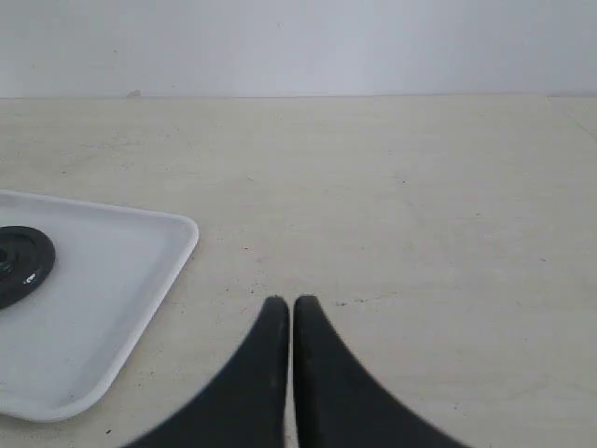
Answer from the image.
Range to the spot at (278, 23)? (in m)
Its depth is about 0.610 m.
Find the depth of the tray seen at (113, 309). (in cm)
That's 34.4 cm.
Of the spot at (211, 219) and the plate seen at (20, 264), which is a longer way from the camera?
The farther one is the spot at (211, 219).
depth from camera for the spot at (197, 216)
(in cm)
Roughly 43.7 cm from the viewpoint.
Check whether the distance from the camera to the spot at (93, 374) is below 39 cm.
Yes
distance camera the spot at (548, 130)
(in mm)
Roughly 579 mm.
